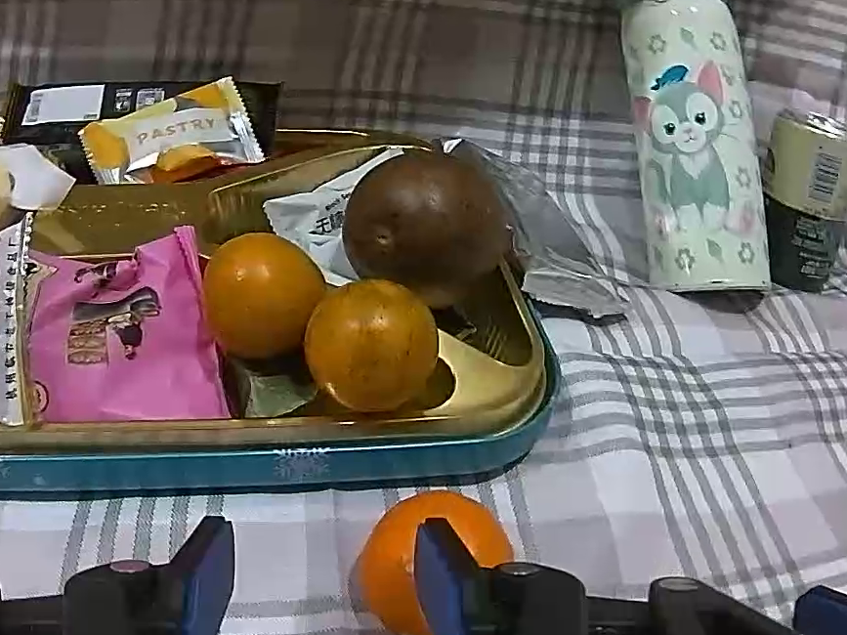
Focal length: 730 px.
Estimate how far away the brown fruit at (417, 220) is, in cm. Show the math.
Real size ≈ 5.8 cm
Opposite edges: (353, 192), (502, 257)
Apparent size = √((502 − 353)² + (257 − 192)²) = 163 px
Distance = focal length × real size ÷ apparent size = 730 × 5.8 ÷ 163 = 26.0 cm
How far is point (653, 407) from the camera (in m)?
0.26
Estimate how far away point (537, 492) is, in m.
0.23
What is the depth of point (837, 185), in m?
0.30
